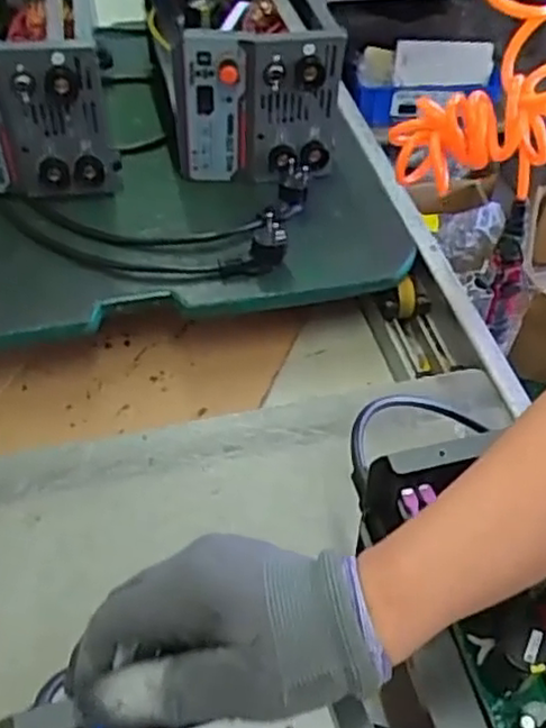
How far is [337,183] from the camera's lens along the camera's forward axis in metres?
0.889

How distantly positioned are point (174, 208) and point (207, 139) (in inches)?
3.12

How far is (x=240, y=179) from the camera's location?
87.3cm

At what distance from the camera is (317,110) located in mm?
837

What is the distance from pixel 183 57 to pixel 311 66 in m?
0.127

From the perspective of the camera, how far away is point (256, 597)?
1.010 ft

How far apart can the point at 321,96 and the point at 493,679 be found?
23.99 inches

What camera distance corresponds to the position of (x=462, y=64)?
5.255 ft

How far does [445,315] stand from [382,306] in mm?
66

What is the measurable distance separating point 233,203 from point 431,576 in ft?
1.991

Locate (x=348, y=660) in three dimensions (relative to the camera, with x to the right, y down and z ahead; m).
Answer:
(0.031, 0.121, 0.302)

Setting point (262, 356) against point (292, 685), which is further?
point (262, 356)

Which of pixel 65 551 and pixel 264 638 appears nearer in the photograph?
pixel 264 638

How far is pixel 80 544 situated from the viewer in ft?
1.873

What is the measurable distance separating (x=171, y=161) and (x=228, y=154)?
2.92 inches

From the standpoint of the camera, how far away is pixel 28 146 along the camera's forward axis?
0.793m

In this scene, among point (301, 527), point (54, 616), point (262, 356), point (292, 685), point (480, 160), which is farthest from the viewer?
point (262, 356)

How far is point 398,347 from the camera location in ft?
2.620

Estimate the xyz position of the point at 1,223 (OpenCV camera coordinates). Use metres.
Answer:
(-0.282, -0.145, 0.816)

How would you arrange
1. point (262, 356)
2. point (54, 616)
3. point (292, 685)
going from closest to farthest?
1. point (292, 685)
2. point (54, 616)
3. point (262, 356)

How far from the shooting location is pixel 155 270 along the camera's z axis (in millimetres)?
770

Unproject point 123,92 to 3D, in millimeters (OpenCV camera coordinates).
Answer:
(-194, -349, 1031)

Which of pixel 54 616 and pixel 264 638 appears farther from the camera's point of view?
pixel 54 616
